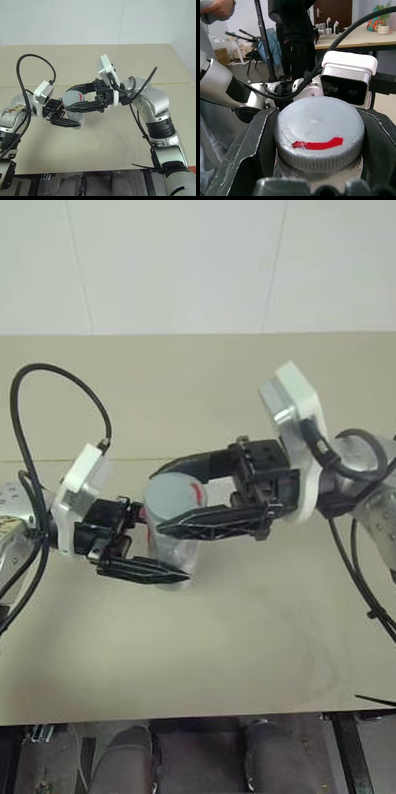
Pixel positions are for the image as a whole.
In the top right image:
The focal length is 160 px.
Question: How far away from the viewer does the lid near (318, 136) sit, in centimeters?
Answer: The lid near (318, 136) sits about 7.4 cm away.

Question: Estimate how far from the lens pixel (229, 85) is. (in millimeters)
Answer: Looks like 279 mm.

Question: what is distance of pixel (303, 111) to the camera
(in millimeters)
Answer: Pixel (303, 111) sits about 89 mm away.

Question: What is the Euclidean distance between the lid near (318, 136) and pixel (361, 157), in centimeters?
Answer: I get 2.7 cm.

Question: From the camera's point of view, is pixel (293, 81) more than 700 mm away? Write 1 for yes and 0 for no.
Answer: 0

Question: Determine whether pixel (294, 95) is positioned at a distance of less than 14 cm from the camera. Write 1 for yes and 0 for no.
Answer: 0

